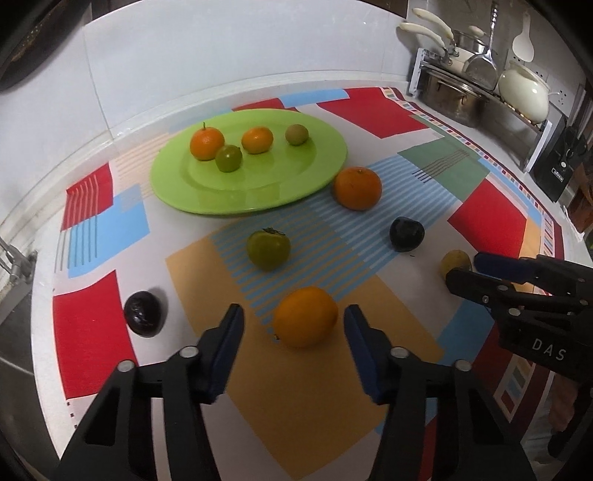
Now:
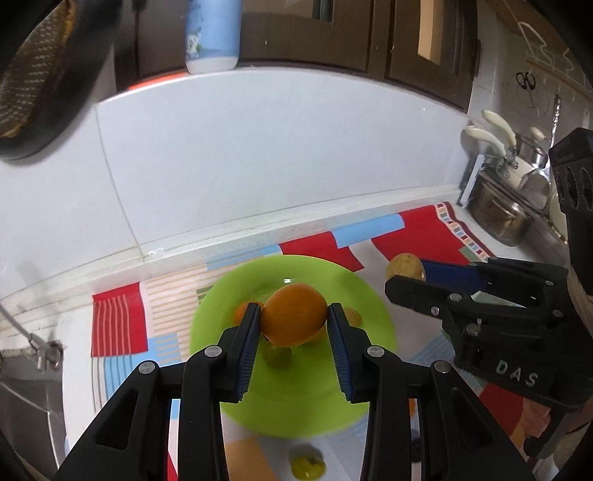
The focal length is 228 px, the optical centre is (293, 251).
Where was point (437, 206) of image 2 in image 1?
[383, 88]
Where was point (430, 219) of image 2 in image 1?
[377, 97]
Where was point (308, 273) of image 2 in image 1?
[258, 118]
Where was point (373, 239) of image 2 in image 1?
[319, 104]
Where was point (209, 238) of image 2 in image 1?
[170, 111]
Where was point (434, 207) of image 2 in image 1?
[380, 88]
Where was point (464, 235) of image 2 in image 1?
[414, 110]
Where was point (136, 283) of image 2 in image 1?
[106, 163]
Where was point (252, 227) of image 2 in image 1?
[206, 98]
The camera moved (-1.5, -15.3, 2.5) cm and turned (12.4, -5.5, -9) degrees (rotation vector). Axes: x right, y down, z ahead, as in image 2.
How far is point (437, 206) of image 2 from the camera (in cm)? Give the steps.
Same point in image 1: (383, 88)
Lens distortion: too large to triangulate
Depth ≈ 43.4 cm
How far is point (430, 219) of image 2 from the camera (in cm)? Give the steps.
Same point in image 1: (377, 97)
Lens distortion: too large to triangulate
Depth ≈ 41.3 cm
